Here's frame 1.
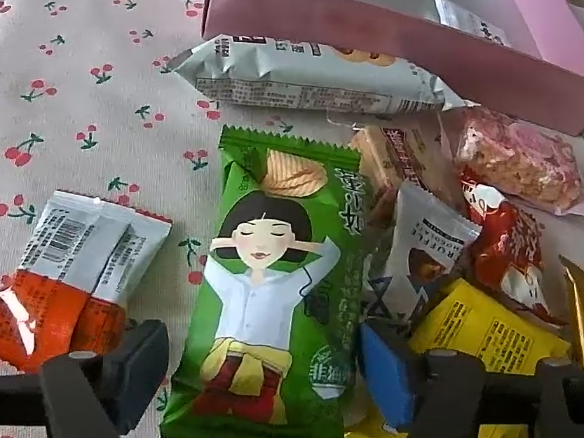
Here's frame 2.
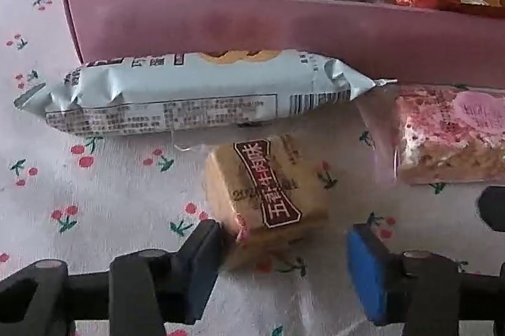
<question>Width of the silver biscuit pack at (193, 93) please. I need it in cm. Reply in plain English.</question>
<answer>2.9 centimetres or so.</answer>
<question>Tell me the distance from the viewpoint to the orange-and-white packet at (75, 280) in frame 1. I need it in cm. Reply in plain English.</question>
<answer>Looks like 16.4 centimetres.</answer>
